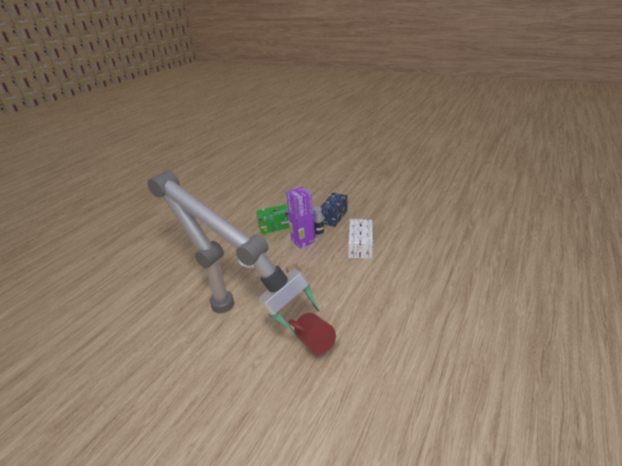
What's the camera depth reading for the box at [361, 238] in m? Number only.
1.28
What distance separates the box at [361, 238] from the spot at pixel [192, 362] in m? Number only.
0.65
Distance of the spot at pixel [193, 231] from the lens in m? Number only.
0.99
The spot at pixel [141, 276] is it farther from camera than the spot at pixel [251, 242]? Yes or no?
Yes
I'd like the distance from the camera to the spot at pixel [192, 362]. [m] Number only.
0.98
does the spot at pixel [266, 217] sit further than 2 m away from the lens
Yes or no?
No
